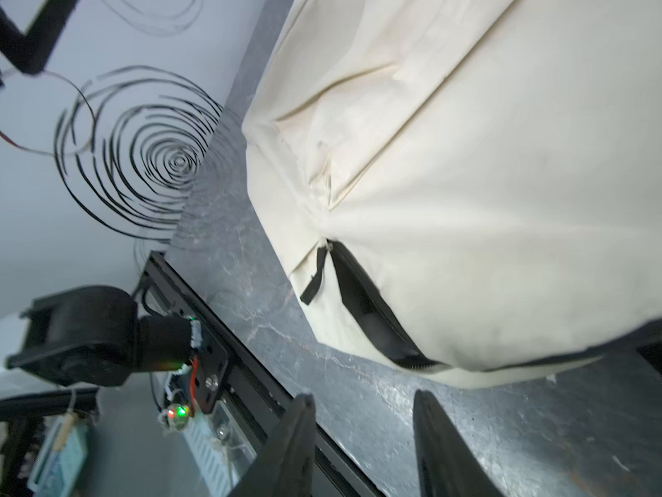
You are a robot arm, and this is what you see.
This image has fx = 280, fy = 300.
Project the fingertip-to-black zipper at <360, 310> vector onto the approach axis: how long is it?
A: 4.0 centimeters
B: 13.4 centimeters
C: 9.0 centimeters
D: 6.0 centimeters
C
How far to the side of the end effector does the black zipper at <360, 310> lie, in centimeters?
Left: 0.3 centimeters.
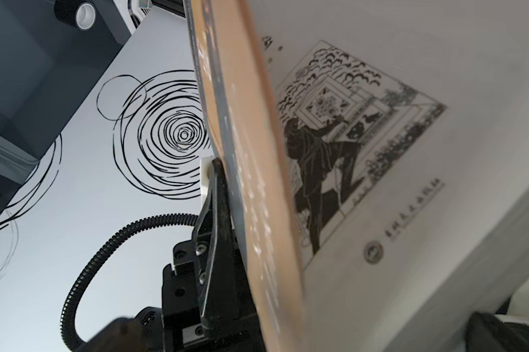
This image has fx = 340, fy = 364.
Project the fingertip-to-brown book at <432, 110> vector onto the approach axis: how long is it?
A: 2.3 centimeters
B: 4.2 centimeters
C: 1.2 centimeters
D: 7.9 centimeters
A
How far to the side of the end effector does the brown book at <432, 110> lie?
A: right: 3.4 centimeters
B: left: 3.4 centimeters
A
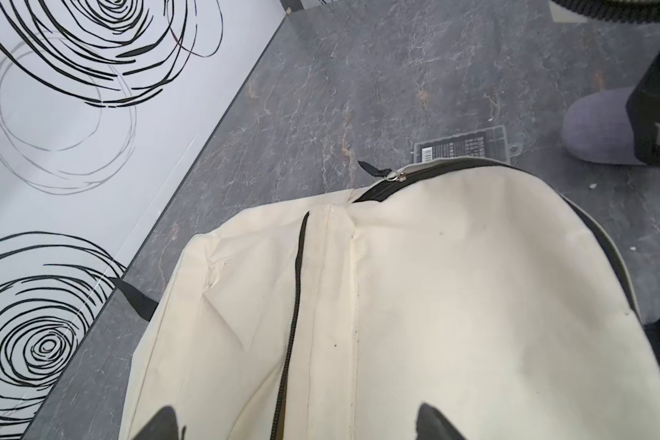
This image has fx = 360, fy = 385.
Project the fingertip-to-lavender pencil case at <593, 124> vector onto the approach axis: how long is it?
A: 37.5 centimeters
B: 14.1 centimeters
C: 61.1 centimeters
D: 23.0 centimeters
D
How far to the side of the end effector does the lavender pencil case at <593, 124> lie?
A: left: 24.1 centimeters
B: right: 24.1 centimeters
B
